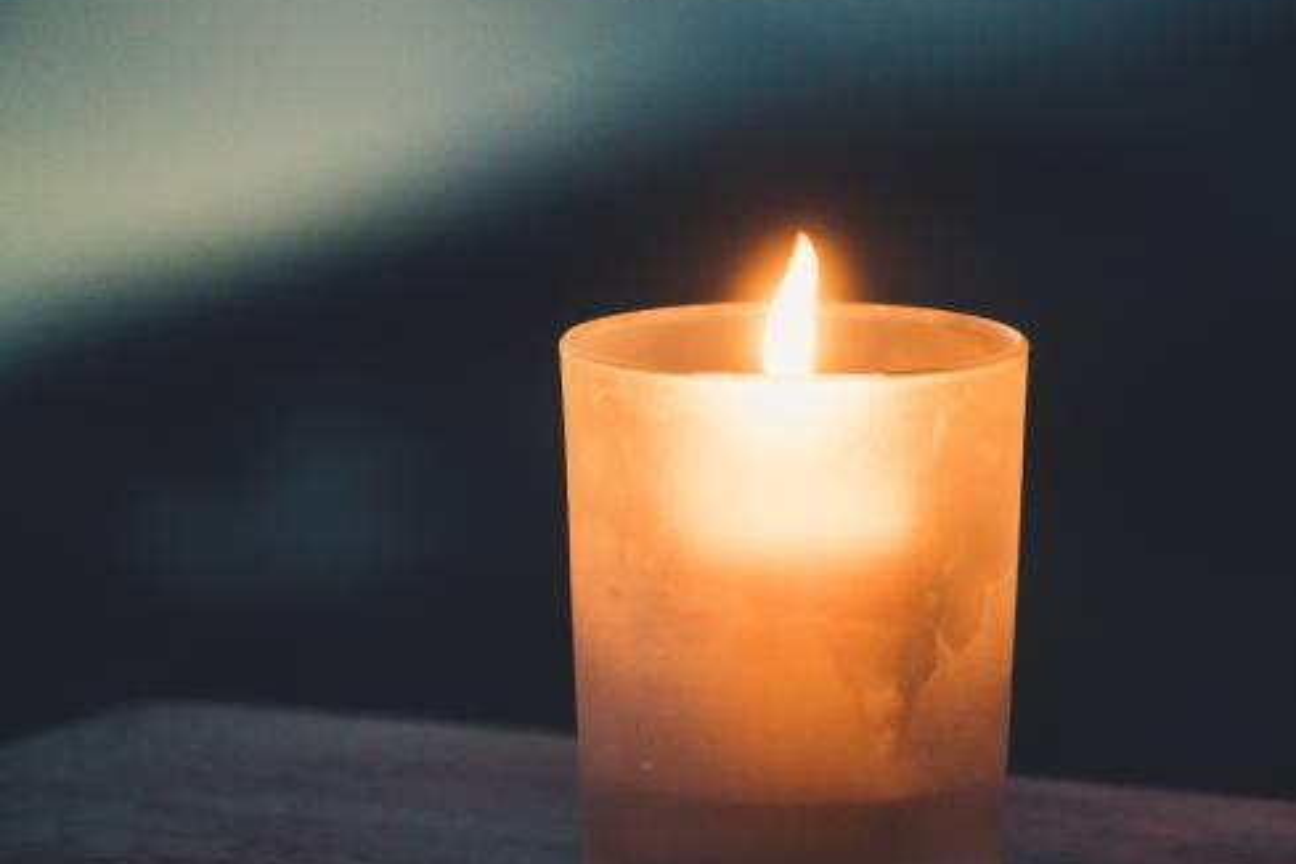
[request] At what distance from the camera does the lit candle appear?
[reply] Around 41.2 cm.
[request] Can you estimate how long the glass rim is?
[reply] Looks like 5.7 cm.
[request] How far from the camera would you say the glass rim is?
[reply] Close to 44.3 cm.
